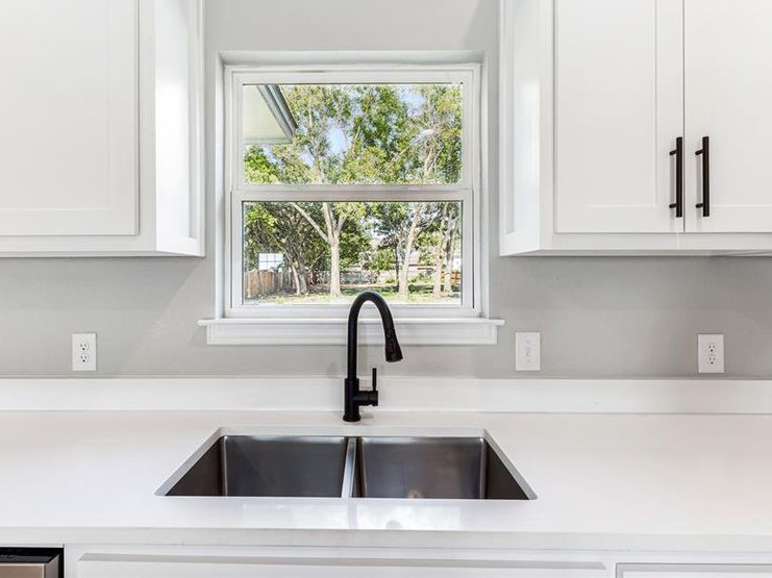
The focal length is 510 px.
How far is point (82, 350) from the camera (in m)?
1.596
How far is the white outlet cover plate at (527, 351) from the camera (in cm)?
157.9
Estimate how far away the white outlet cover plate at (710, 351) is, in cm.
156.1
